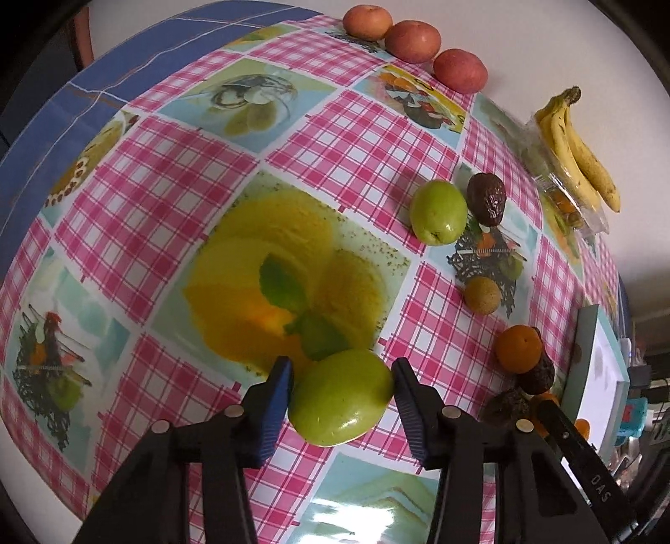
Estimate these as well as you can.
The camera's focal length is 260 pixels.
- From this vantage point, how far off is the spot at pixel <310, 417> (inches)?
- 3.7 inches.
- Estimate the distance between the camera and the spot at pixel <305, 296>. (Unit: inches)
- The camera is 5.4 inches from the spot at pixel <305, 296>.
- Which is further into the scene, the green fruit located at <340, 399> or the counter located at <360, 138>?
- The counter is farther.
- Tell me if the spot at pixel <144, 261> is beyond 3 inches from the camera.
- Yes
- Looking at this photo, would you say the spot at pixel <246, 386> is nearer to the camera than the spot at pixel <348, 308>?
- Yes
